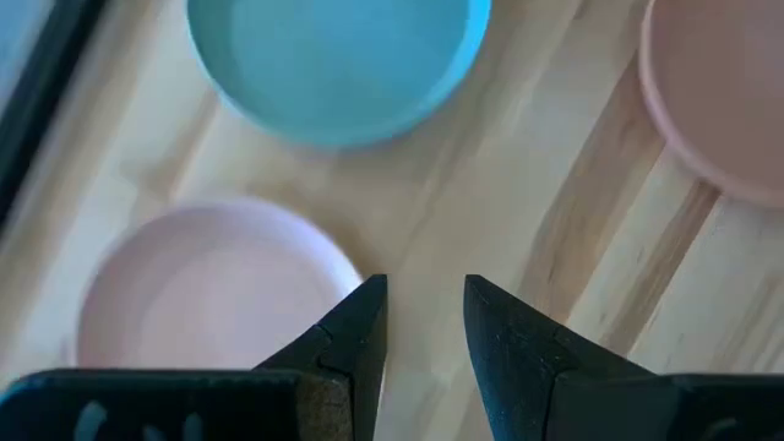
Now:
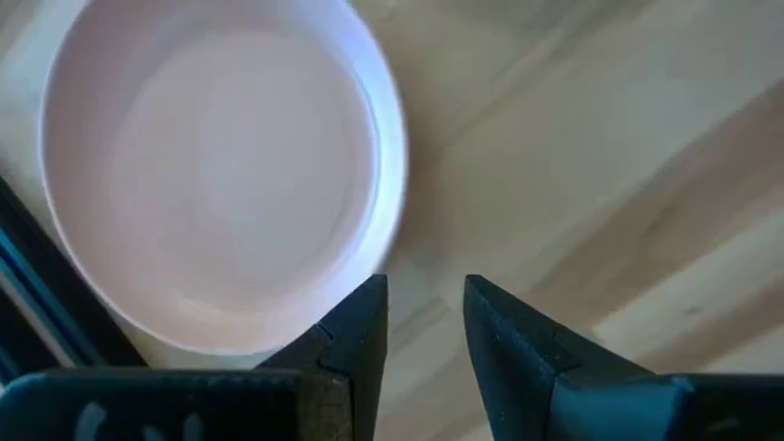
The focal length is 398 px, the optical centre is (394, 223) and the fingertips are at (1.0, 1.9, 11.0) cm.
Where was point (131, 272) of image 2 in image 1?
out of view
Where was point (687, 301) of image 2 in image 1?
[598, 311]
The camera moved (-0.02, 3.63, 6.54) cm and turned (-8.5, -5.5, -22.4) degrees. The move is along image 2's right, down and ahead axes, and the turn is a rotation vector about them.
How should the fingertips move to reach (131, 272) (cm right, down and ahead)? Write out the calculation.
Same point in image 1: out of view, so can't triangulate
Depth by eye: about 22.3 cm
Right of the camera: about -14.9 cm
Down from the camera: about 2.8 cm
From the fingertips = (right, down, depth) - fingertips = (-14.9, 2.8, 22.3) - (1.0, 1.9, 11.0) = (-15.9, 0.9, 11.3) cm
Between the fingers? no
